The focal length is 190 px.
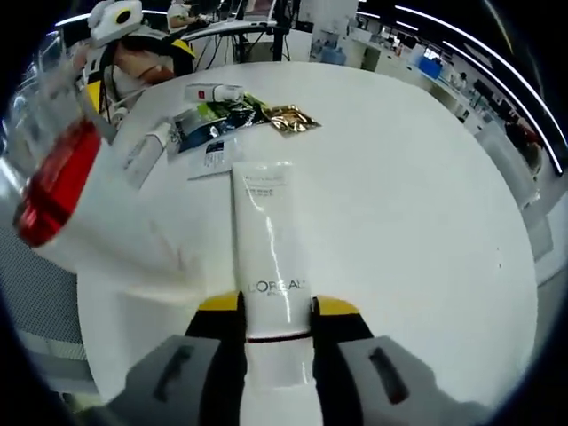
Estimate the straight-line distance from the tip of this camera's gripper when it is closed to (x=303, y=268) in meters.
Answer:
0.017

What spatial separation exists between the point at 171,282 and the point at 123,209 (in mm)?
109

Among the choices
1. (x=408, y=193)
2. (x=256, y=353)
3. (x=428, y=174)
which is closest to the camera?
(x=256, y=353)

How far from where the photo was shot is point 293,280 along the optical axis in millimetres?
124

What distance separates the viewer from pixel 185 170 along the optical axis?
180 millimetres

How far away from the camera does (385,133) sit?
9.83 inches

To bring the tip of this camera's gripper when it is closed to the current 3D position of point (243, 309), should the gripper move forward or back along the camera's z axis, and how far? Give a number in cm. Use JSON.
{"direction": "back", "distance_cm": 2.5}

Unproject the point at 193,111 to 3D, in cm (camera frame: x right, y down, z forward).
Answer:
(-14.1, -16.1, 24.1)

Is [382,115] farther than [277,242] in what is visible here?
Yes

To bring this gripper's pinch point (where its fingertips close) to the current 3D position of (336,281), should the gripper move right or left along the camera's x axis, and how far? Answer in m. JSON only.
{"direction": "right", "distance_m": 0.032}

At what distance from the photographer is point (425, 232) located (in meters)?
0.163

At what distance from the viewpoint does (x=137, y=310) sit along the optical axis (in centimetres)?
10.6

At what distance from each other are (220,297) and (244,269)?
3.6 cm

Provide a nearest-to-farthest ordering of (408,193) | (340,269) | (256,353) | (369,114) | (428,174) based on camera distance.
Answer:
1. (256,353)
2. (340,269)
3. (408,193)
4. (428,174)
5. (369,114)

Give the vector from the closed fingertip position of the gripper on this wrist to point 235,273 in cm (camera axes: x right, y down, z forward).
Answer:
(-4.6, -0.9, 0.6)

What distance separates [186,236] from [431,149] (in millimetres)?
404

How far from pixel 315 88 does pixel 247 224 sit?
32.1 centimetres

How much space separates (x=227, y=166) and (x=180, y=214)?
0.069 metres

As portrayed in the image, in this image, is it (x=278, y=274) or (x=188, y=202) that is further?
(x=188, y=202)

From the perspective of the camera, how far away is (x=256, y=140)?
0.687 feet

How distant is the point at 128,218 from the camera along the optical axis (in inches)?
5.76

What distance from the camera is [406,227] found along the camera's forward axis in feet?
0.538

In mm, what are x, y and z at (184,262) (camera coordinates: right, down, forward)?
(-79, 40, 133)

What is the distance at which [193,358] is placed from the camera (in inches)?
1.85

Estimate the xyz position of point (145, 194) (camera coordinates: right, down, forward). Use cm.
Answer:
(-14.8, -1.9, 16.2)

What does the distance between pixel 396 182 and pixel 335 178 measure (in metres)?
0.083

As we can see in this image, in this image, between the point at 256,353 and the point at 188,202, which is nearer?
the point at 256,353
